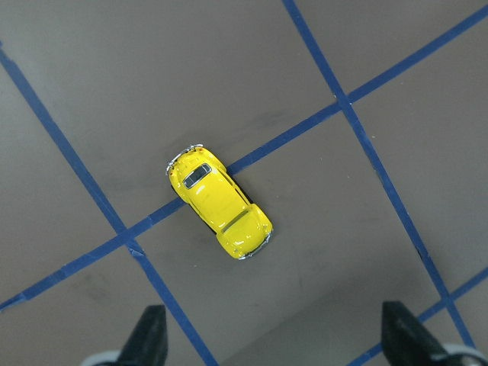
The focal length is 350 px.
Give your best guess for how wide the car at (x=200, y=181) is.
About 4.2 cm
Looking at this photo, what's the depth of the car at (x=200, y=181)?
About 29.6 cm
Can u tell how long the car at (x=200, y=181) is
About 11.3 cm
